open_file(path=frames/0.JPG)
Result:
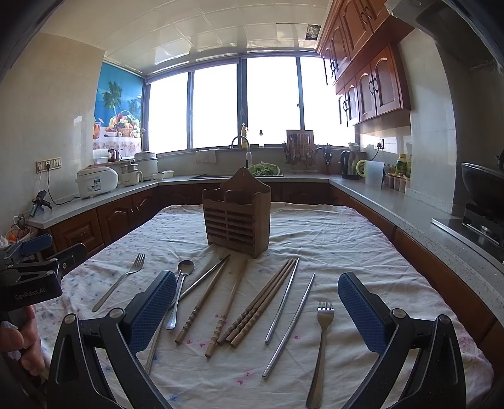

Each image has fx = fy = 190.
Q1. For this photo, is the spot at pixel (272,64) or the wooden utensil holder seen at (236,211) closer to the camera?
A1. The wooden utensil holder seen at (236,211) sits closer.

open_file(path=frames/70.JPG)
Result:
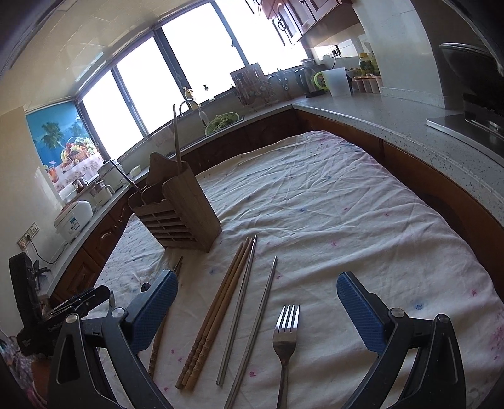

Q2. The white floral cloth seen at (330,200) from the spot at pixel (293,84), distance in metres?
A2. It comes to 1.51 m.

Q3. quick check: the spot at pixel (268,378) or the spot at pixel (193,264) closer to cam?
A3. The spot at pixel (268,378) is in front.

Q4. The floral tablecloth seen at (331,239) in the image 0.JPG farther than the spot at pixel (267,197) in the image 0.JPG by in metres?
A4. The gap is 0.07 m.

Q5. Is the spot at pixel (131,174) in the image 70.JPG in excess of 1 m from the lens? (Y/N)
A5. Y

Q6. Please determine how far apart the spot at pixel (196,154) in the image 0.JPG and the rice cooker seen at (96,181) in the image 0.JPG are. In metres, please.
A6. It comes to 1.15 m.

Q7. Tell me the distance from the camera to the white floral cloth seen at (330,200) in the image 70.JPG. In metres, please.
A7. It's about 0.30 m away.

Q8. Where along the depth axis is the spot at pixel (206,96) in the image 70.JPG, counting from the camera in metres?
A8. Maybe 1.61 m.

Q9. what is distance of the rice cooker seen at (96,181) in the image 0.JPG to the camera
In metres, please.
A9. Around 1.01 m.

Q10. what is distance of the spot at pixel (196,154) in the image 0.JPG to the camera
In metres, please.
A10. Roughly 1.97 m.

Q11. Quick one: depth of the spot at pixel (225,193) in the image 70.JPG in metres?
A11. I'd say 0.48 m.

